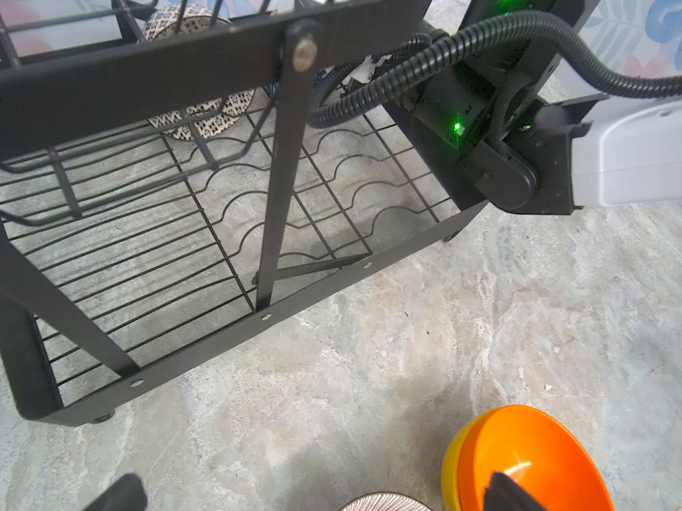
In this wrist photo, which way must the dish rack seen at 140,245 be shifted sideways to sit at the horizontal centre?
Answer: right
Is the dish rack seen at 140,245 sitting left or right of the plain orange bowl seen at 516,440 in the photo?
Answer: left
For the plain orange bowl seen at 516,440 to reach the dish rack seen at 140,245, which vertical direction in the image does it need to move?
Answer: up
